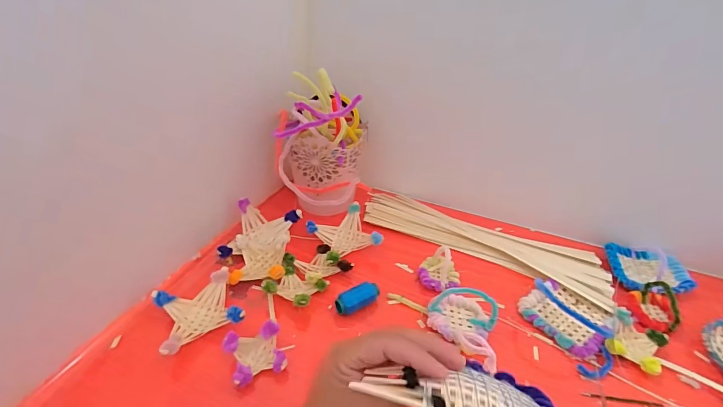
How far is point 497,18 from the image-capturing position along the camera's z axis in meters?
0.625

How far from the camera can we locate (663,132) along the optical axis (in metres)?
0.565

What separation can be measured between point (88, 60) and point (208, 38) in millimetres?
178

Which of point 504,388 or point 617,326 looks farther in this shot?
point 617,326

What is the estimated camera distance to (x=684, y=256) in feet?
1.865

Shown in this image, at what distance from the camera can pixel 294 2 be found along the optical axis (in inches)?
24.04

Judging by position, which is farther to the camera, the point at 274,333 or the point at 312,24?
the point at 312,24

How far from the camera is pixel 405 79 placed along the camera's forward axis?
672mm

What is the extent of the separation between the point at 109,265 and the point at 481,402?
1.289 feet

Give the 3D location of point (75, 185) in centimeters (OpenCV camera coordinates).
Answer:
(-28.6, -1.8, 38.3)

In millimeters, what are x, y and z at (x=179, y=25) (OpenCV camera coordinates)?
(-235, -231, 496)

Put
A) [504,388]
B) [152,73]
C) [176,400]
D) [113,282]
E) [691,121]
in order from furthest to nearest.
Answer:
[691,121]
[152,73]
[113,282]
[176,400]
[504,388]

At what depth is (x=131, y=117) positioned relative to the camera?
449mm

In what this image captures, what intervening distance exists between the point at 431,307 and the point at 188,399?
26.9cm

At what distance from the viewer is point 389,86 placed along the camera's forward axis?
26.42 inches

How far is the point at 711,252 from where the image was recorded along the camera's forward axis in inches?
21.43

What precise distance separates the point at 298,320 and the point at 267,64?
398 millimetres

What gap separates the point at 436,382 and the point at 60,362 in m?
0.358

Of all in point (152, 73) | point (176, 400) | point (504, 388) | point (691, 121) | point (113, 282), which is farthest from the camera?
point (691, 121)

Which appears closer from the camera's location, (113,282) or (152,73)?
(113,282)

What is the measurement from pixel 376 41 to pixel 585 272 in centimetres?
49.1

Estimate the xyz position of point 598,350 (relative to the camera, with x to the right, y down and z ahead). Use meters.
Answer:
(0.262, 0.162, 0.424)

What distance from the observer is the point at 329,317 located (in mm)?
472
